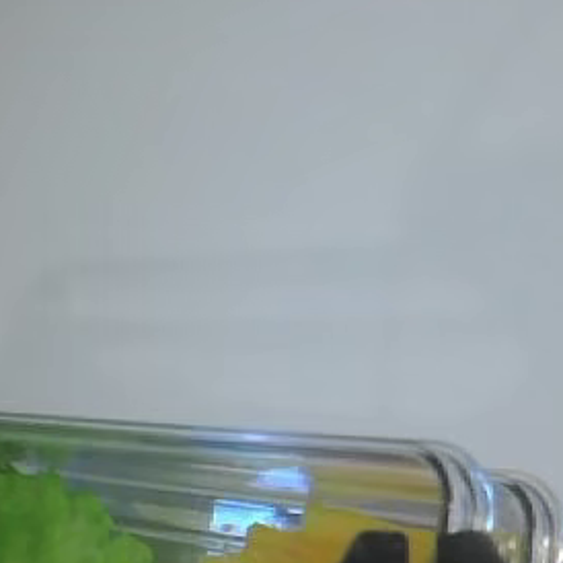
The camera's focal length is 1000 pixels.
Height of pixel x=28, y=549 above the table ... 36 mm
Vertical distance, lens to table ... 182 mm
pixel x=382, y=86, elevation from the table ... 0 mm
